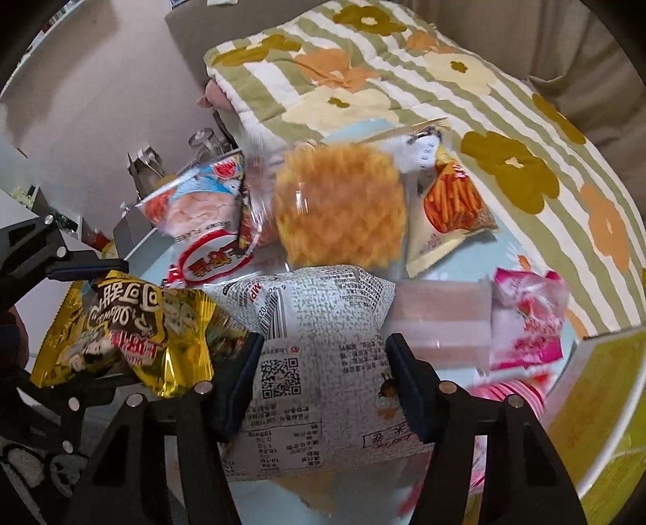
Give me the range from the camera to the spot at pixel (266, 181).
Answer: roughly 17.5 cm
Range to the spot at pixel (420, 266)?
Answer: roughly 17.5 cm
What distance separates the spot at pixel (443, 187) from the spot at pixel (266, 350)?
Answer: roughly 15.1 cm
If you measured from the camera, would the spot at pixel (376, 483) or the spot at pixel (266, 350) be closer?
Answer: the spot at pixel (266, 350)
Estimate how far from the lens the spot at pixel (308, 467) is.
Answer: roughly 7.7 cm
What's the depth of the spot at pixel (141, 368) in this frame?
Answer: roughly 8.3 cm
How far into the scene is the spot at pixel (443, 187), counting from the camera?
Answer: roughly 14.9 cm
